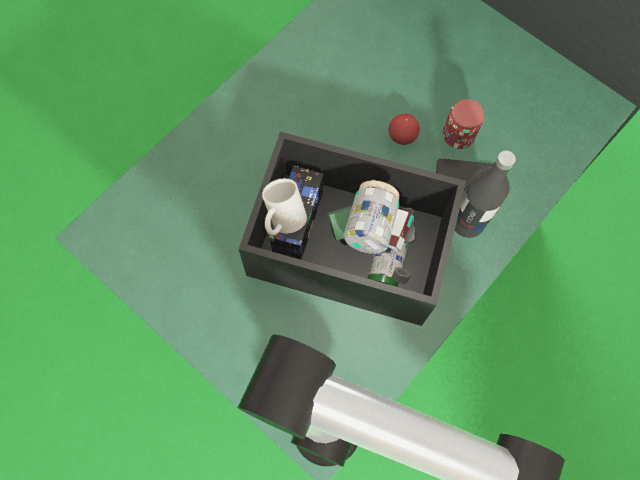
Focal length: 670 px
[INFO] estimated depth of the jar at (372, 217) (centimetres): 123
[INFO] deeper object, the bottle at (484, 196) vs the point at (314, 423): bottle at (484, 196)
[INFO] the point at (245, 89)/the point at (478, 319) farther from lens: point at (478, 319)
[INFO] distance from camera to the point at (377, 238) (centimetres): 122
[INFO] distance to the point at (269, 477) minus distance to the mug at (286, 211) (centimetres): 72
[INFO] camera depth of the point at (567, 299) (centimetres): 218
